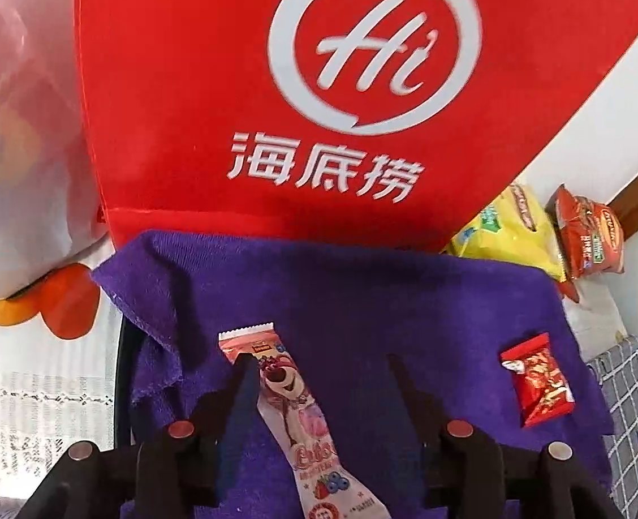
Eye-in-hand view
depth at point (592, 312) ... 0.338 m
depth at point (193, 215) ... 0.172 m
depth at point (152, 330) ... 0.147 m
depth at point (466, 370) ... 0.221 m
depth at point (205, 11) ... 0.089 m
